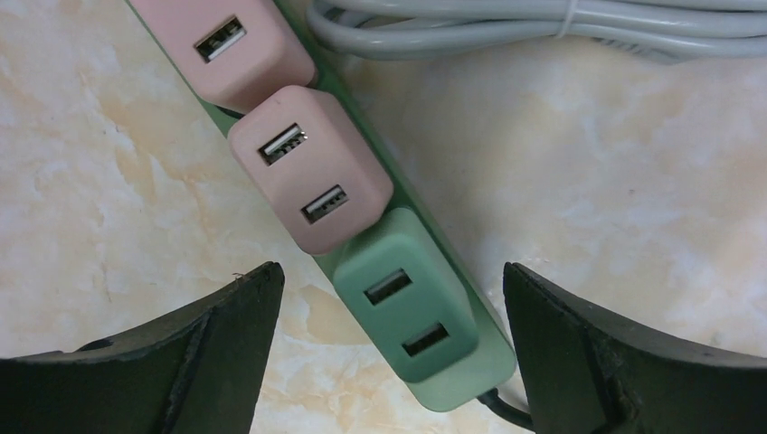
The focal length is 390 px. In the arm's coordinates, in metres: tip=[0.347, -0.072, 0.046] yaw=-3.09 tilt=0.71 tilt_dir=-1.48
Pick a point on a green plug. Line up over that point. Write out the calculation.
Green plug: pixel (404, 312)
Spot straight below the gripper: (389, 267)
Offset right in the image ≈ 0.006 m
Offset up in the image ≈ 0.002 m
Image right, in the arm's axes = (cos(yaw), sin(yaw)) = (cos(-3.09), sin(-3.09)) = (-0.999, -0.052)
Image up, in the arm's axes = (-sin(yaw), cos(yaw)) = (0.052, -0.999)
Move = offset right × image right + offset up × image up = 0.006 × (-0.999, -0.052) + 0.002 × (0.052, -0.999) = (-0.006, -0.002) m
Target = tip + move = (0.347, -0.072) + (-0.006, -0.002) = (0.341, -0.074) m
Distance to move = √((-0.006)² + (-0.002)²) = 0.006 m
Lined up before the move (within 0.02 m)? 0.006 < 0.02, so yes
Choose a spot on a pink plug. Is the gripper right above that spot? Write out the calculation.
Pink plug: pixel (307, 182)
Spot straight below the gripper: (389, 267)
Offset right in the image ≈ -0.018 m
Offset up in the image ≈ 0.036 m
Image right, in the arm's axes = (cos(yaw), sin(yaw)) = (cos(-3.09), sin(-3.09)) = (-0.999, -0.052)
Image up, in the arm's axes = (-sin(yaw), cos(yaw)) = (0.052, -0.999)
Move = offset right × image right + offset up × image up = -0.018 × (-0.999, -0.052) + 0.036 × (0.052, -0.999) = (0.020, -0.035) m
Target = tip + move = (0.347, -0.072) + (0.020, -0.035) = (0.367, -0.107) m
Distance to move = √(0.020² + (-0.035)²) = 0.040 m
Lined up (within 0.02 m)? 0.040 ≥ 0.02, so no
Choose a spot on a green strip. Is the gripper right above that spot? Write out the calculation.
Green strip: pixel (461, 391)
Spot straight below the gripper: (389, 267)
Offset right in the image ≈ 0.030 m
Offset up in the image ≈ -0.054 m
Image right, in the arm's axes = (cos(yaw), sin(yaw)) = (cos(-3.09), sin(-3.09)) = (-0.999, -0.052)
Image up, in the arm's axes = (-sin(yaw), cos(yaw)) = (0.052, -0.999)
Move = offset right × image right + offset up × image up = 0.030 × (-0.999, -0.052) + (-0.054) × (0.052, -0.999) = (-0.033, 0.052) m
Target = tip + move = (0.347, -0.072) + (-0.033, 0.052) = (0.314, -0.020) m
Distance to move = √((-0.033)² + 0.052²) = 0.062 m
Lined up (within 0.02 m)? 0.062 ≥ 0.02, so no
